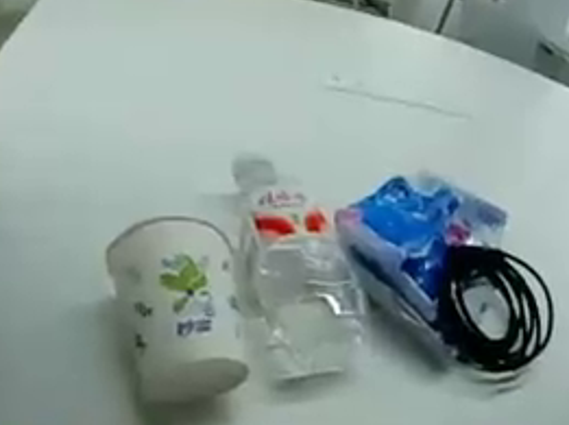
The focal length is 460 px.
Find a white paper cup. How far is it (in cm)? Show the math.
Position in the image: (168, 262)
Endpoints: (120, 317), (236, 299)
Size in pixels = √((236 - 120)² + (317 - 299)²) = 117 px
Actual size ≈ 5.9 cm
Distance = focal length × actual size / size in pixels = 460 × 5.9 / 117 = 23.2 cm
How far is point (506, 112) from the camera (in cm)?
84.7
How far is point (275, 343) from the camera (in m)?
0.278
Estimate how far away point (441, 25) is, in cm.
314.6
